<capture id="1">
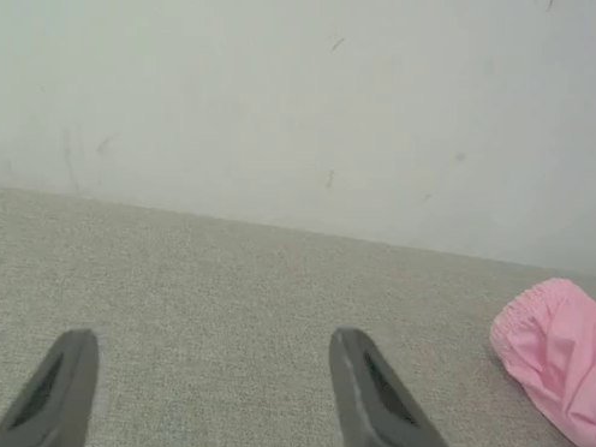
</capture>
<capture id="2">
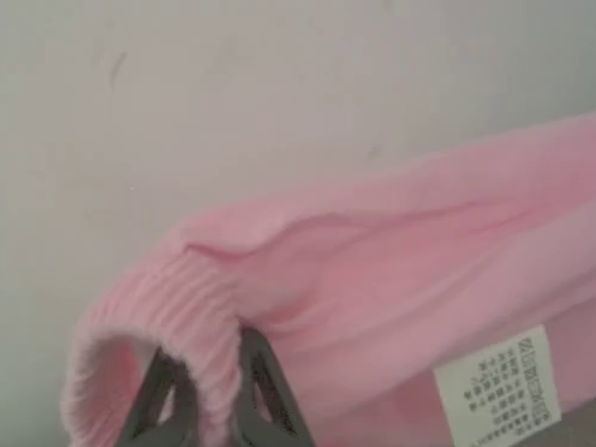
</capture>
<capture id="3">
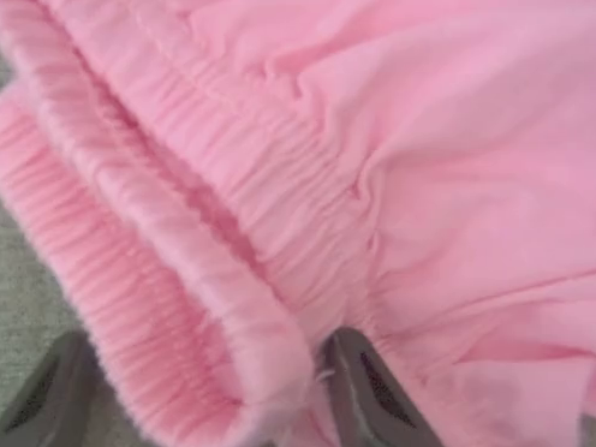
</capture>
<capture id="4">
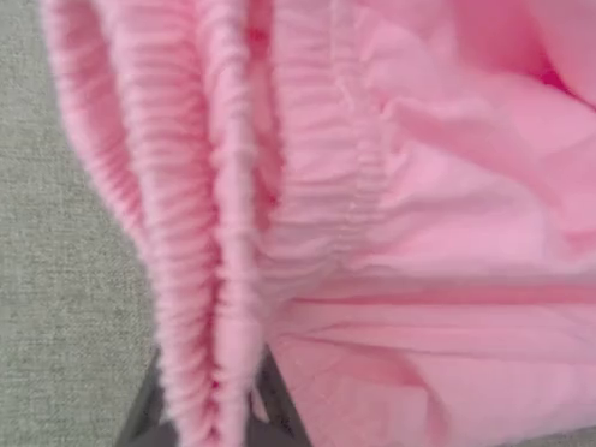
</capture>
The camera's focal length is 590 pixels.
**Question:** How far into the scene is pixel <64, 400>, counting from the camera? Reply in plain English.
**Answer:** Somewhere near 133 mm.

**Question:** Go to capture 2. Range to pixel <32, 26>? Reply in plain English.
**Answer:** It's 249 mm away.

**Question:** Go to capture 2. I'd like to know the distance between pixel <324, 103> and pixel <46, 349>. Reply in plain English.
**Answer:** Around 219 mm.

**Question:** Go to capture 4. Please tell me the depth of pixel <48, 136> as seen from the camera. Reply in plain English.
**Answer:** It's 177 mm away.

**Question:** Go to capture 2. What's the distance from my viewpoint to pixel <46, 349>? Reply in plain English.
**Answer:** 338 mm, roughly.

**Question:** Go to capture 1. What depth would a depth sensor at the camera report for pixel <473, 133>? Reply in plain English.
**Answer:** Maybe 628 mm.

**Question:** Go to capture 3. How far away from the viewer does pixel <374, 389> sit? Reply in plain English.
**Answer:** Roughly 91 mm.

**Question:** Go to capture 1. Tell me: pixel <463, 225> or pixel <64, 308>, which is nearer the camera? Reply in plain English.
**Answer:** Pixel <64, 308> is the nearer one.

